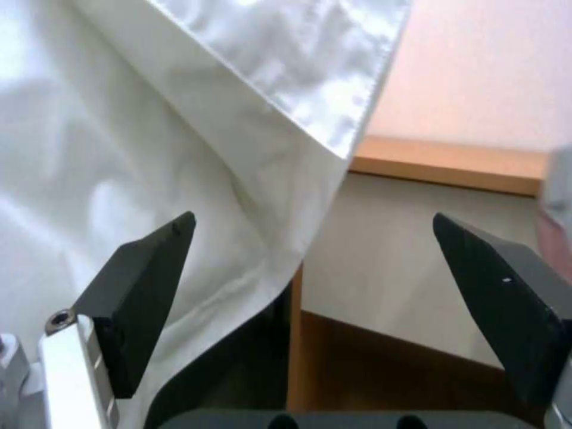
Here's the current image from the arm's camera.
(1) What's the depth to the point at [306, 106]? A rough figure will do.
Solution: Estimated at 14 cm.
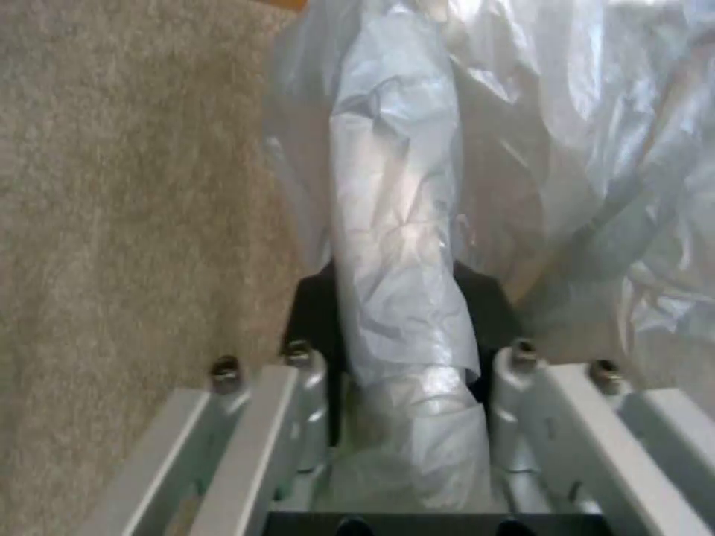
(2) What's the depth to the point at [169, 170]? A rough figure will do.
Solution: Estimated at 33 cm.
